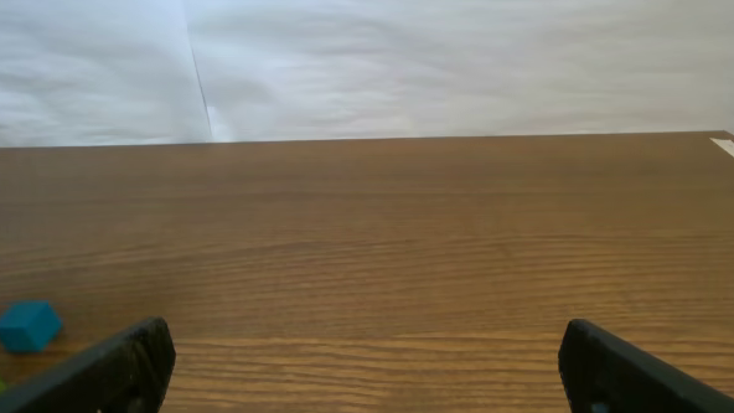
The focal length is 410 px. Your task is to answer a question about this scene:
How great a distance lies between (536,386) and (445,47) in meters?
0.45

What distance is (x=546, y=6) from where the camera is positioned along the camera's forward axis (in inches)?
21.20

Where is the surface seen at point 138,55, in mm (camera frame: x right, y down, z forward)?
(-317, -210, 561)

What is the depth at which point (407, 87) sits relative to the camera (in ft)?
1.94

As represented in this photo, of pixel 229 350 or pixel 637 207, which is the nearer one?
pixel 229 350

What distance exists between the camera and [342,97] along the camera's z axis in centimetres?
59.8

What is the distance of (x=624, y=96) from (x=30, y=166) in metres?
0.87

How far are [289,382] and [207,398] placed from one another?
5.4 centimetres

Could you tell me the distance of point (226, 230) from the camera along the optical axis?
43.2cm

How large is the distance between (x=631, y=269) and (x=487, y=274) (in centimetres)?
13.3

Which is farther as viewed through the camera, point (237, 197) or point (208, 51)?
point (208, 51)

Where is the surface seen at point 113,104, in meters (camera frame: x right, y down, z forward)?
(-0.376, -0.151, 0.599)

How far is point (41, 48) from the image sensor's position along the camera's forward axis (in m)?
0.55

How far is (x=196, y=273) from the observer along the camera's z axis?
374 millimetres

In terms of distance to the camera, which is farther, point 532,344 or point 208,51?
point 208,51

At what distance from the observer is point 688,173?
525mm

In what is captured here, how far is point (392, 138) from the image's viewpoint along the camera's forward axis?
24.92 inches

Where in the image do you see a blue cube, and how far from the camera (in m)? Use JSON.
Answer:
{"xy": [25, 325], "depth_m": 0.293}
